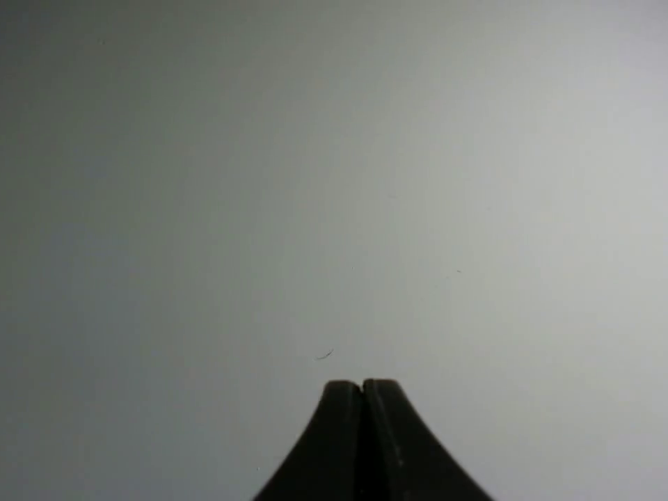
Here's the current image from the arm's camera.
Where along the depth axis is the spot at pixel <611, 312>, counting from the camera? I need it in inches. 20.0
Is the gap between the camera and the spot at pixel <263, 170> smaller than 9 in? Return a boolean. false
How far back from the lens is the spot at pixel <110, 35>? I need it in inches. 21.6
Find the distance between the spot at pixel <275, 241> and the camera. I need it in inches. 20.0
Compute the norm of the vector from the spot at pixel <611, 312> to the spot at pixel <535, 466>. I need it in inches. 5.4
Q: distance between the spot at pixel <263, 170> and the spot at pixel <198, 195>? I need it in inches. 2.2
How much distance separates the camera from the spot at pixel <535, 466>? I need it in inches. 18.7
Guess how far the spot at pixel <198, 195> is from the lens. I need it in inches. 20.3
